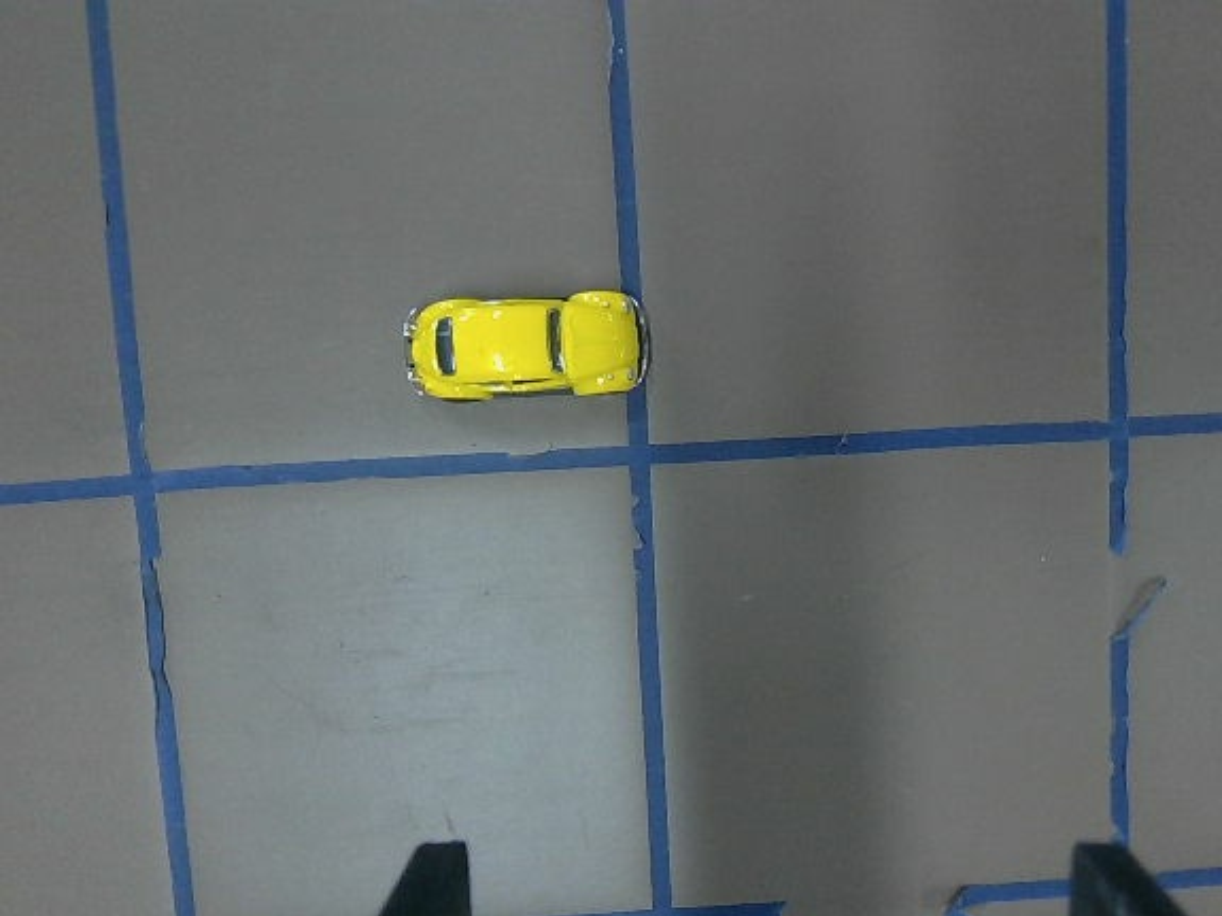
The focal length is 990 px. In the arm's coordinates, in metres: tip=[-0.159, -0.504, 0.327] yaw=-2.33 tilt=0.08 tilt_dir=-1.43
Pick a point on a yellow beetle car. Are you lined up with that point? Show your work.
Yellow beetle car: pixel (583, 345)
Where the gripper would land: (682, 598)
Gap right in the picture ≈ -0.044 m
Gap up in the picture ≈ 0.121 m
Picture right, in the arm's axes = (cos(yaw), sin(yaw)) = (cos(-2.33), sin(-2.33)) = (-0.688, -0.725)
Picture up, in the arm's axes = (-sin(yaw), cos(yaw)) = (0.725, -0.688)
Move = gap right × picture right + gap up × picture up = -0.044 × (-0.688, -0.725) + 0.121 × (0.725, -0.688) = (0.118, -0.051) m
Goal = tip + move = (-0.159, -0.504) + (0.118, -0.051) = (-0.041, -0.555) m
Length of the move = √(0.118² + (-0.051)²) = 0.129 m
Lined up (within 0.02 m)? 0.129 ≥ 0.02, so no
